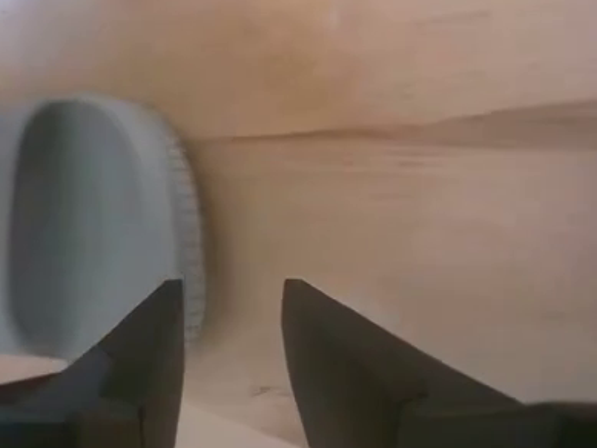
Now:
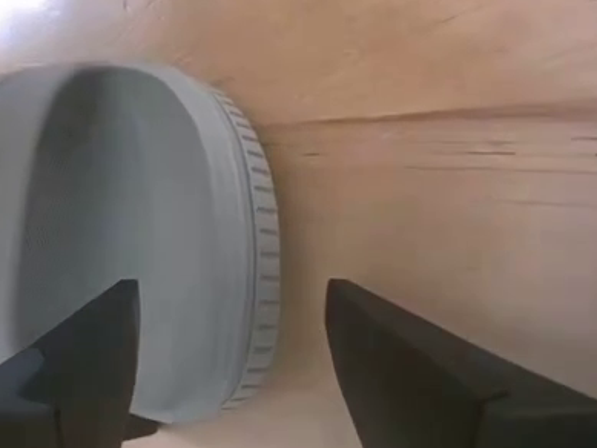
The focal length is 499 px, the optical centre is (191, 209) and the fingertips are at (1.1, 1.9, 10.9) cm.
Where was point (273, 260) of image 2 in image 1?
[196, 248]
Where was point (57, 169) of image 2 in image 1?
[30, 189]
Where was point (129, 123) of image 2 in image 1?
[85, 149]
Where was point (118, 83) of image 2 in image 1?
[75, 117]
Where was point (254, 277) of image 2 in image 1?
[183, 263]
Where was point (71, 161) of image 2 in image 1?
[40, 182]
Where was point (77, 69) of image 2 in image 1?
[42, 106]
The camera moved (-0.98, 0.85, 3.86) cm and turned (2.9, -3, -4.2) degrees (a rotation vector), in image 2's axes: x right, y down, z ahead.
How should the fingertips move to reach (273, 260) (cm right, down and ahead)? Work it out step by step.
In image 1: (196, 248)
Lens distortion: small
With the camera's turn undone = (196, 248) rotated by (-2.9, 3, 4.2) degrees = (218, 275)
Parallax in x = 218 - 273 = -55 px
Pixels from centre = 218 - 191 = 27 px
Depth = (focal length * move right - pixels from centre * move ahead) / parallax = (499 * (-0.98) - 27 * 3.86) / (-55) = (-489.02 - 104.22) / (-55) = -593.24 / (-55) = 10.8 cm
Right of the camera = (x - centre x) * depth / focal length = (273 - 191) * 10.8 / 499 = 1.8 cm
Down from the camera = (y - centre y) * depth / focal length = (260 - 209) * 10.8 / 499 = 1.1 cm
From the fingertips = (right, down, depth) - fingertips = (1.8, 1.1, 10.8) - (1.1, 1.9, 10.9) = (0.7, -0.8, -0.1) cm
Between the fingers? yes
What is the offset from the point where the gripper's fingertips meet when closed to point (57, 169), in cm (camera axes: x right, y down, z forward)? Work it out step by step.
In image 1: (30, 189)
Lens distortion: small
With the camera's turn undone = (30, 189) rotated by (-2.9, 3, 4.2) degrees = (60, 204)
Parallax in y = 204 - 169 = 35 px
Pixels from centre = 204 - 209 = -5 px
Depth = (focal length * move down - pixels from centre * move ahead) / parallax = (499 * 0.85 - (-5) * 3.86) / 35 = (424.15 - (-19.3)) / 35 = 443.45 / 35 = 12.7 cm
Right of the camera = (x - centre x) * depth / focal length = (57 - 191) * 12.7 / 499 = -3.4 cm
Down from the camera = (y - centre y) * depth / focal length = (169 - 209) * 12.7 / 499 = -1.0 cm
From the fingertips = (right, down, depth) - fingertips = (-3.4, -1.0, 12.7) - (1.1, 1.9, 10.9) = (-4.5, -2.9, 1.8) cm
Between the fingers? no
